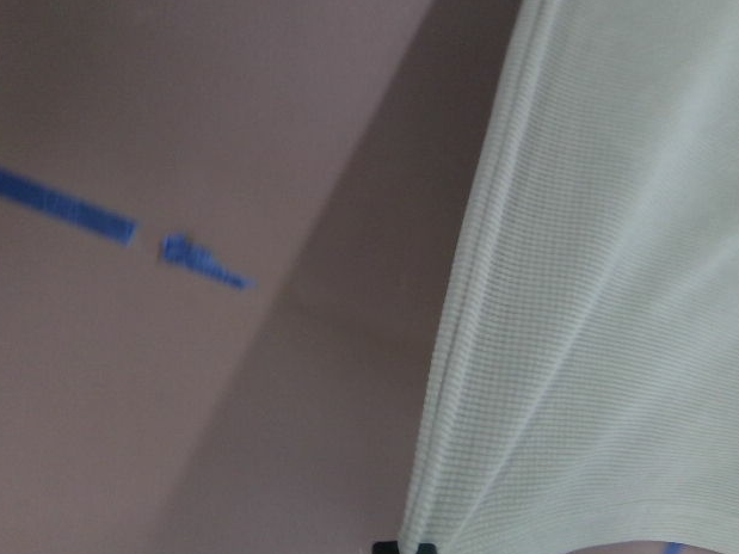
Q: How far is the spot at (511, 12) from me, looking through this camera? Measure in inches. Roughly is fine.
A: about 9in
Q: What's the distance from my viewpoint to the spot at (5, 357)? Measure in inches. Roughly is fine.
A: about 8in
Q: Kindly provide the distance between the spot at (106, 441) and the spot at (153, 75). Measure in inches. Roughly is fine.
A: about 6in
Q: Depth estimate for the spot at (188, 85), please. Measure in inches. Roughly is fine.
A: about 8in
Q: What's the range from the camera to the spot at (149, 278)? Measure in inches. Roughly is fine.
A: about 9in
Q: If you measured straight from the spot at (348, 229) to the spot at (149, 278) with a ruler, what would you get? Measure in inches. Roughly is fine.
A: about 3in
